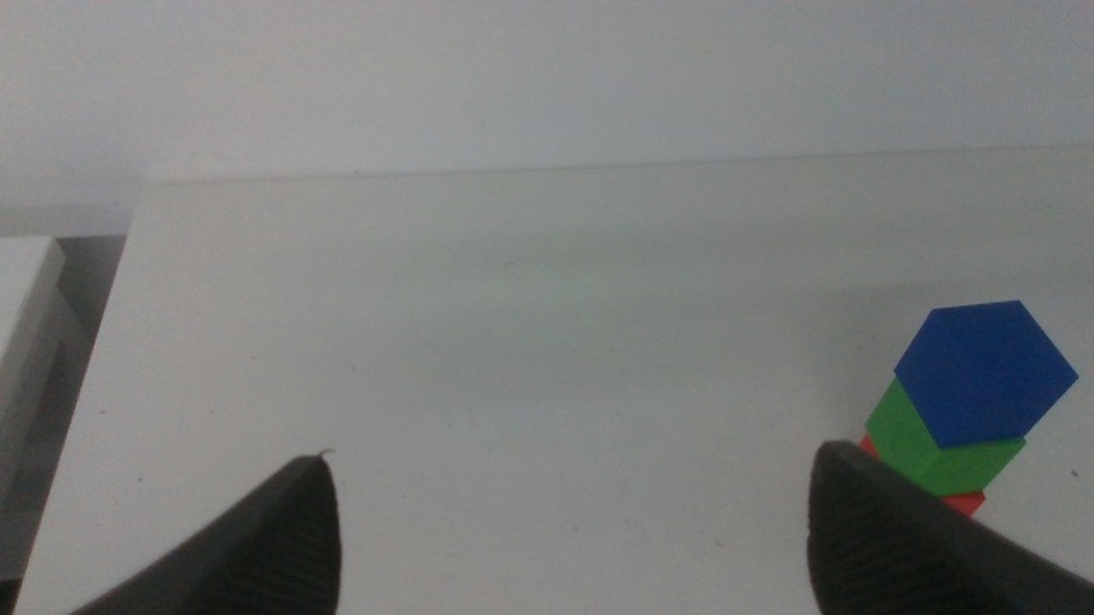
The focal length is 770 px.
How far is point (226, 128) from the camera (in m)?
0.610
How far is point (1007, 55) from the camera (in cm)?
65.9
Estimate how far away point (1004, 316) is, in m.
0.379
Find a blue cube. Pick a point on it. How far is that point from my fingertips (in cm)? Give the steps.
Where the fingertips would meet: at (572, 509), depth ~ 11.9 cm
Blue cube: at (988, 369), depth ~ 35.9 cm
Ahead = object depth - fingertip depth = 35.9 - 11.9 = 24.0 cm
Right of the fingertips ~ 20.0 cm
Down from the fingertips ~ -0.2 cm
Total distance = sqrt(ahead**2 + right**2 + down**2) = sqrt(24.0**2 + 20.0**2 + (-0.2)**2) = 31.2 cm
